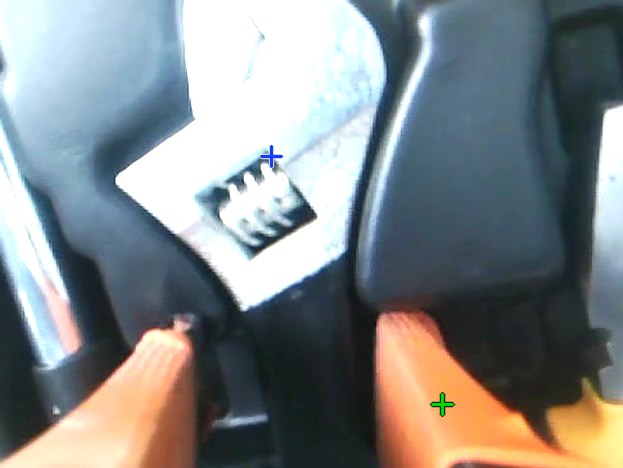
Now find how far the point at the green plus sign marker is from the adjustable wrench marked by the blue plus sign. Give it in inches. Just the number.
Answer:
1.7
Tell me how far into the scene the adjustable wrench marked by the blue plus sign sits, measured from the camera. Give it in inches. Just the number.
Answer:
3.8
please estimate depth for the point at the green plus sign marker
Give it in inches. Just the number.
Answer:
3.4
